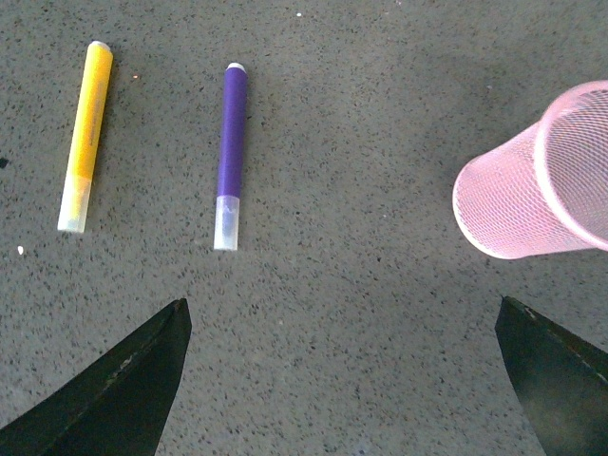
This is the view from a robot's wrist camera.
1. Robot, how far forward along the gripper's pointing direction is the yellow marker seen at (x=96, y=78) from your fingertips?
Roughly 192 mm.
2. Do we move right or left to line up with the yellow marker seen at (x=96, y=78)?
Left.
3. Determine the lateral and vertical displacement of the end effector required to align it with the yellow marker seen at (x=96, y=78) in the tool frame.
147 mm left and 34 mm up.
